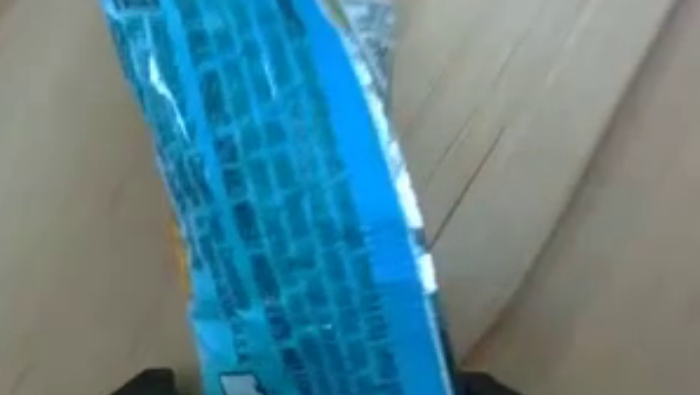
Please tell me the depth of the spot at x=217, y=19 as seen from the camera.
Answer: 8.1cm.
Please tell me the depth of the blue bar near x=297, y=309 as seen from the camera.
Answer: 8.1cm.
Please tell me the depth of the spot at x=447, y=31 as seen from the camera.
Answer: 11.1cm.
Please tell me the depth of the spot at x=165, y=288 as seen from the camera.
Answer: 10.4cm.
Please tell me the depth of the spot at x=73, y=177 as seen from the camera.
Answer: 10.2cm.
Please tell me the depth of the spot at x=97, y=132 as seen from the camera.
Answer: 10.3cm.
